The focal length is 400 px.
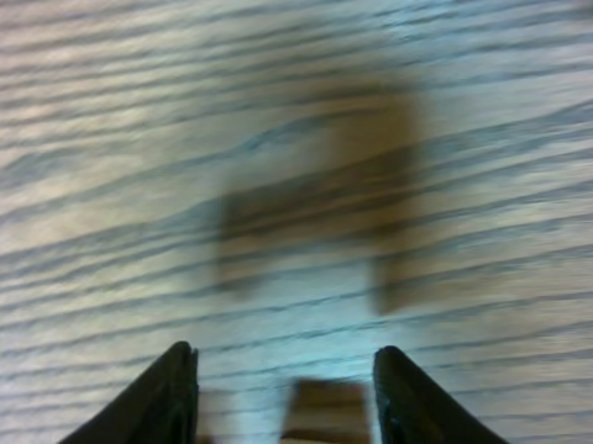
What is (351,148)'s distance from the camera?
3.83 inches

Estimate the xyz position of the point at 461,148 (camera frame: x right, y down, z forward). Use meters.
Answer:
(0.039, -0.017, 0.094)

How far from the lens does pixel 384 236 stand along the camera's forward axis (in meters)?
0.103

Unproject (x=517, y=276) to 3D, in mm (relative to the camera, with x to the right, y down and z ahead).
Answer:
(56, 14, 101)

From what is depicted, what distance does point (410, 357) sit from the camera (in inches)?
4.39

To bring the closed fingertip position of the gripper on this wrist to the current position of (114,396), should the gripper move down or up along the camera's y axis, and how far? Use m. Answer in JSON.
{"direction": "down", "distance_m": 0.022}

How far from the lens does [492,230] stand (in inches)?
3.89

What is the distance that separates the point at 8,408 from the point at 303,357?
0.347ft

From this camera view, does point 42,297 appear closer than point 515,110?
No

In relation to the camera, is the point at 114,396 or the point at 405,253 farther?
the point at 114,396

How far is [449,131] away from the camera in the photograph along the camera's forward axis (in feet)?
0.306

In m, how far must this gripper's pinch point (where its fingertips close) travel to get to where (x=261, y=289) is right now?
0.024

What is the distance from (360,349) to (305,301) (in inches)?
0.82

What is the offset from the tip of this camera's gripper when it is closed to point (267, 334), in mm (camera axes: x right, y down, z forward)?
(-8, -2, 20)

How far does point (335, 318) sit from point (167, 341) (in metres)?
0.051

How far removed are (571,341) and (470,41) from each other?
8.1 centimetres

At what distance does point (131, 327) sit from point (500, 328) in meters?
0.105

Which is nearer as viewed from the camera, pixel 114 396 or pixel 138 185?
pixel 138 185

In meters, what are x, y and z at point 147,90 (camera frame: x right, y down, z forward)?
(-0.037, -0.033, 0.099)

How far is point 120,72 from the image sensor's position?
0.099 m

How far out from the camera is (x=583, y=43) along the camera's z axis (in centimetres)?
8.5

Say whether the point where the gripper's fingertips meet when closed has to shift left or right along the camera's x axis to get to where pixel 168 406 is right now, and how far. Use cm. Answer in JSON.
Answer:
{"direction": "left", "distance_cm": 2.4}

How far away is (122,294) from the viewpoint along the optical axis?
117 mm

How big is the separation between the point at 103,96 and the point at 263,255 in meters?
0.058

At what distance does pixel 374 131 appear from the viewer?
9.6 centimetres
